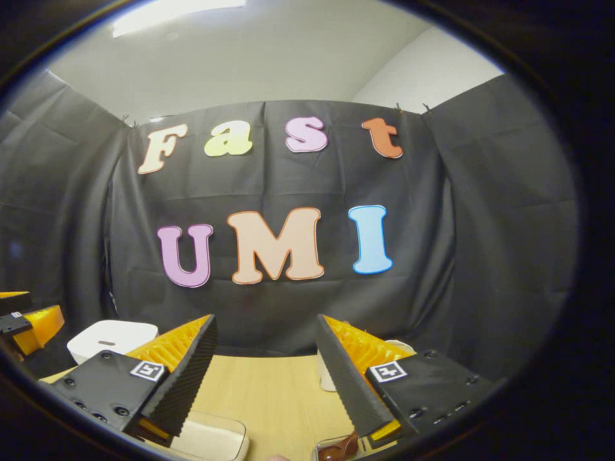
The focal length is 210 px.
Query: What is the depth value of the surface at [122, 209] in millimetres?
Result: 674
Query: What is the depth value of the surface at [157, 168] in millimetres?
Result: 766
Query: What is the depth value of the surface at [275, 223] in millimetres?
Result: 795
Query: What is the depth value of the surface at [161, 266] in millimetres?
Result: 705
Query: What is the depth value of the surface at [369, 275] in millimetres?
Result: 799
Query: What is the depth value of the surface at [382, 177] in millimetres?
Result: 898
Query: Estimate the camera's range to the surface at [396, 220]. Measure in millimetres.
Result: 854
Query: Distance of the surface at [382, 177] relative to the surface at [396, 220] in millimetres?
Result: 235
